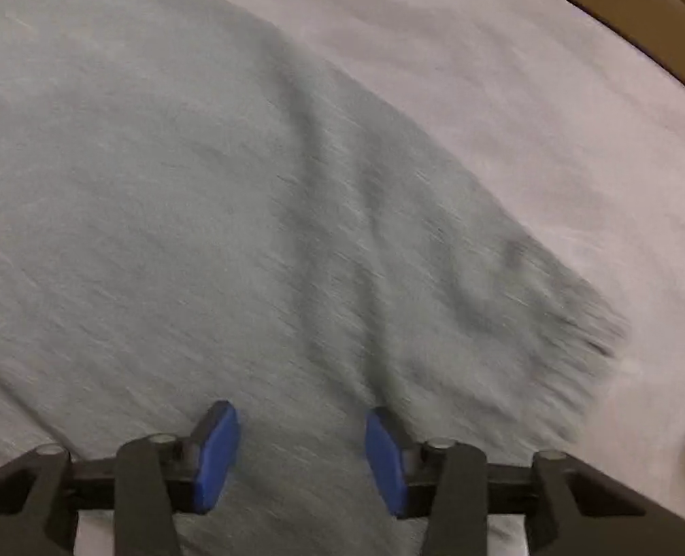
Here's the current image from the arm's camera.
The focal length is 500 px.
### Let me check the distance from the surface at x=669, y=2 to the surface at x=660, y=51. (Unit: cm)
Approximately 18.0 centimetres

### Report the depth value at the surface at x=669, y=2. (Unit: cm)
Approximately 113.7 centimetres

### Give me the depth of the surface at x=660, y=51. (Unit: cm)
Approximately 128.0 centimetres

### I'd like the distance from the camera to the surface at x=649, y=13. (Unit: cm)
Approximately 119.5 centimetres

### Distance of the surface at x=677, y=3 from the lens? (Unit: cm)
Approximately 112.9 centimetres

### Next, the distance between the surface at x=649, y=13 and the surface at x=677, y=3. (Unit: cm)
Approximately 10.7 centimetres

